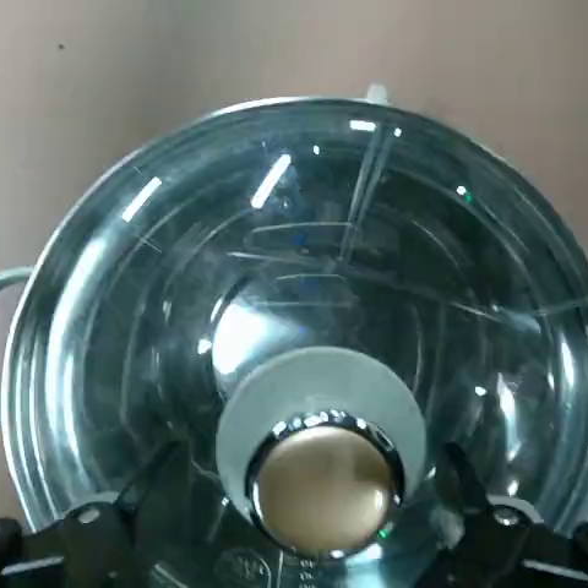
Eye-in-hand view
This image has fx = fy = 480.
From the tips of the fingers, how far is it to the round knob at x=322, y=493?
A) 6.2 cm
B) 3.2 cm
B) 3.2 cm

